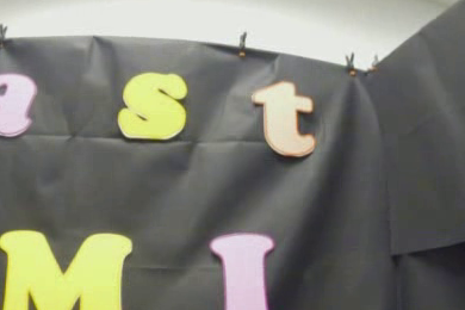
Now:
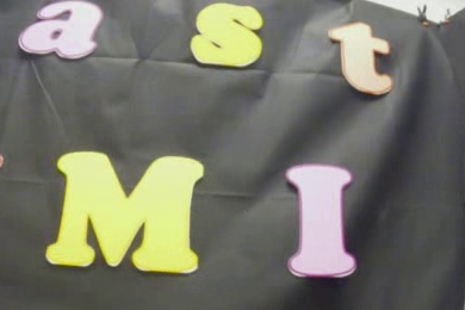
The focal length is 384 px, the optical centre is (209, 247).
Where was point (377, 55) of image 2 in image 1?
[300, 115]
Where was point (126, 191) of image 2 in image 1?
[62, 268]
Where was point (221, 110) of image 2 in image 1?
[148, 184]
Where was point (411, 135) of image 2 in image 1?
[336, 192]
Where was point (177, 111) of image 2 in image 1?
[106, 187]
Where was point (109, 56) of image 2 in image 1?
[42, 133]
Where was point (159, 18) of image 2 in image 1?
[89, 91]
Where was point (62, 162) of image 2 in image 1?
[3, 241]
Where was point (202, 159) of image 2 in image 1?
[130, 234]
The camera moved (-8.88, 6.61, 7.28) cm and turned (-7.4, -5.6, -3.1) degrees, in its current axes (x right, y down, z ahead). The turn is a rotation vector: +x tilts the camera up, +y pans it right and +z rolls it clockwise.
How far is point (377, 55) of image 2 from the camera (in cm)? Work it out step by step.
In image 1: (300, 115)
Lens distortion: too large to triangulate
Depth ≈ 96.1 cm
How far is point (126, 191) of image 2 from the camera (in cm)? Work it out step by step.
In image 1: (62, 268)
Lens distortion: too large to triangulate
Depth ≈ 90.6 cm
